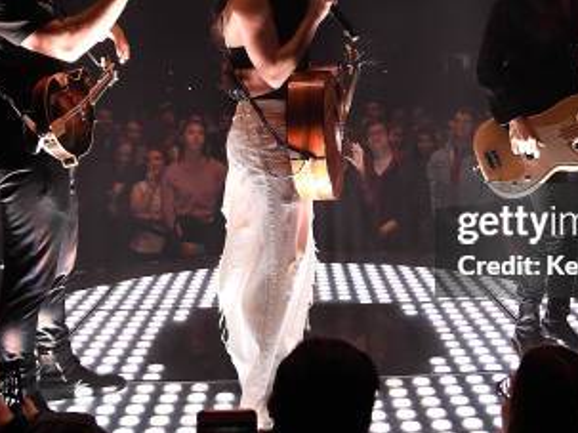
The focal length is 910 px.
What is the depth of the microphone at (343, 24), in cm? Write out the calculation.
Edges: (332, 4), (355, 41)
Physical span across the line of sight: about 18.7 cm
Apparent span = sqrt((355 - 332)^2 + (41 - 4)^2) = 44 px
Depth = focal length * physical span / apparent span = 910 * 18.7 / 44 = 386.8 cm
